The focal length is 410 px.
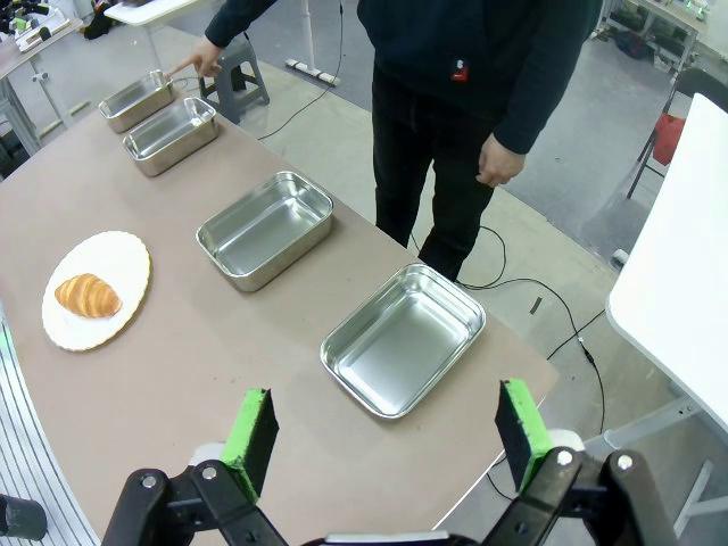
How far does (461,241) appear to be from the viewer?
1.188 m

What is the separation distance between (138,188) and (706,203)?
1.191m

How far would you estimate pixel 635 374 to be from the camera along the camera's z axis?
1337 millimetres

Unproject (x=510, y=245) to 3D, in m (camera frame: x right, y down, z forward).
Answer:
(0.626, -0.155, 1.697)

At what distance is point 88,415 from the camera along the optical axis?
1.521 feet

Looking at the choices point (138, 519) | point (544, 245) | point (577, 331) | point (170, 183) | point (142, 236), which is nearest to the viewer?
point (138, 519)

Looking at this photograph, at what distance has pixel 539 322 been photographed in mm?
1495

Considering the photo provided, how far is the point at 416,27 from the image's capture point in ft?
1.961

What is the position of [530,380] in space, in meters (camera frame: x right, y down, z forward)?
(0.212, 0.127, 0.488)

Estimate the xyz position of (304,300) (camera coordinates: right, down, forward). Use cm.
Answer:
(-8.3, 2.7, 55.9)

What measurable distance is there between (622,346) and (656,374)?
19.6cm

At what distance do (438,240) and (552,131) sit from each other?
1.477 meters

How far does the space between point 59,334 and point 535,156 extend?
2.187 meters

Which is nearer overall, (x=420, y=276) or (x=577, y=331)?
(x=420, y=276)

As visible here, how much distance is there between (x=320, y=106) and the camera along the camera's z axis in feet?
7.521

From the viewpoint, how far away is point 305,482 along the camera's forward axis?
1.409 ft

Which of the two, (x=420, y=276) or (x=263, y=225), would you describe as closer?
(x=420, y=276)

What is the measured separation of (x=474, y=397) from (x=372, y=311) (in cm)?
16.7

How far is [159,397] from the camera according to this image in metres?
0.483

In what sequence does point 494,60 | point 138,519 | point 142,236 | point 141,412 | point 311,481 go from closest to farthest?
1. point 138,519
2. point 311,481
3. point 141,412
4. point 494,60
5. point 142,236

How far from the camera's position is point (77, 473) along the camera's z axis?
41.7 cm

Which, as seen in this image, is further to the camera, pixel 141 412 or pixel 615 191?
pixel 615 191

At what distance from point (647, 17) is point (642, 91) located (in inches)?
55.33
